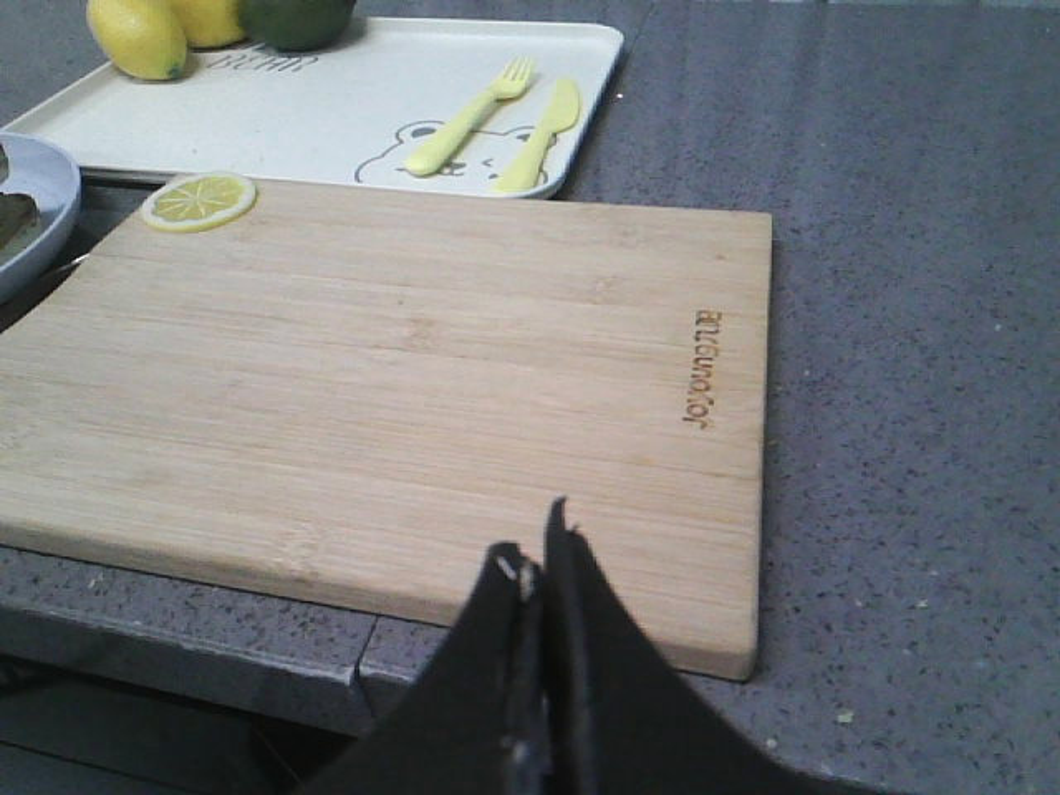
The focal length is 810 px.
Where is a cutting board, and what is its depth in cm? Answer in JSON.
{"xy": [315, 398], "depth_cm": 31.6}
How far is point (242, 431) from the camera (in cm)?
30.5
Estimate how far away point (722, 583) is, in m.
0.245
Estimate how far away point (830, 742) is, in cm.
22.3
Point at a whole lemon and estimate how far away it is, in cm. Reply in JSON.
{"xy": [138, 33], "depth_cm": 58.1}
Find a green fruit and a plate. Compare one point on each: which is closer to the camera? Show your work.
Green fruit: at (322, 28), depth ≈ 62.4 cm
Plate: at (337, 116), depth ≈ 54.8 cm
Compare the depths: 54.8 < 62.4
Closer to the camera: plate
